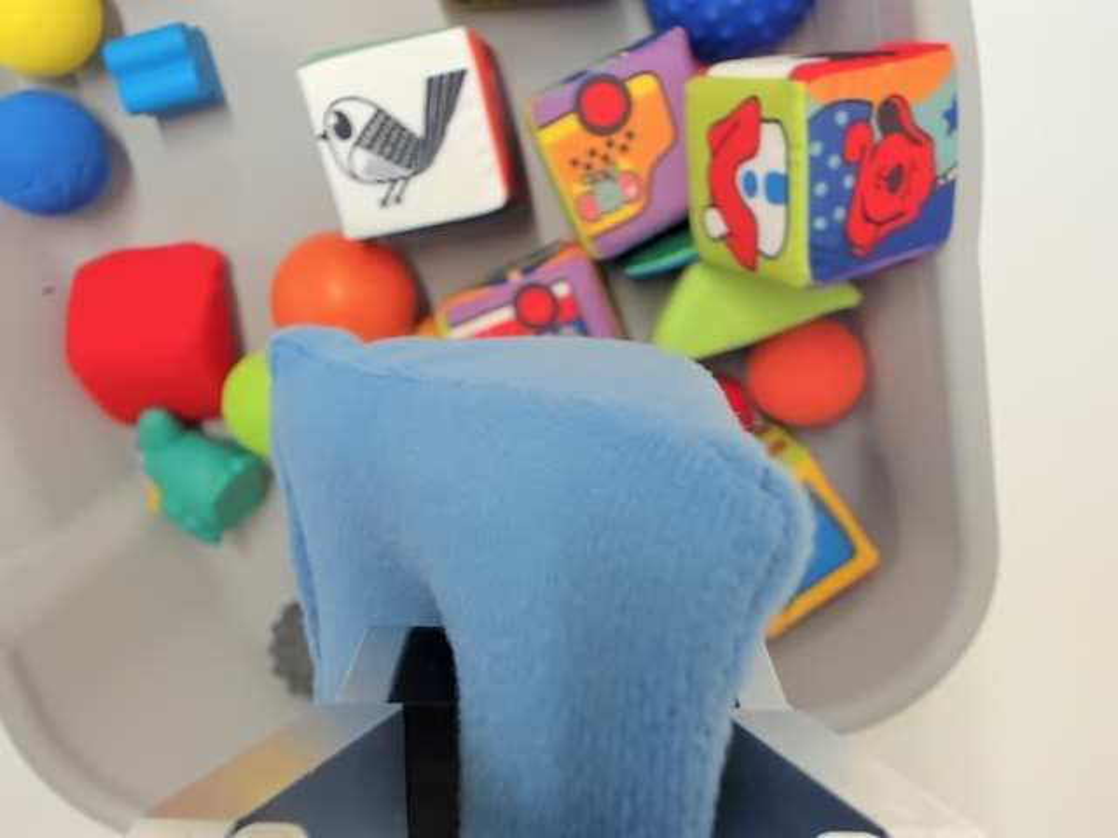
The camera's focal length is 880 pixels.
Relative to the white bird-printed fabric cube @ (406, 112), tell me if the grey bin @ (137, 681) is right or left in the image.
left
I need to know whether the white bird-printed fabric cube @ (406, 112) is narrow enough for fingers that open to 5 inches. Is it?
yes
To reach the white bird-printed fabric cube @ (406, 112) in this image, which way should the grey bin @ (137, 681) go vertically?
up
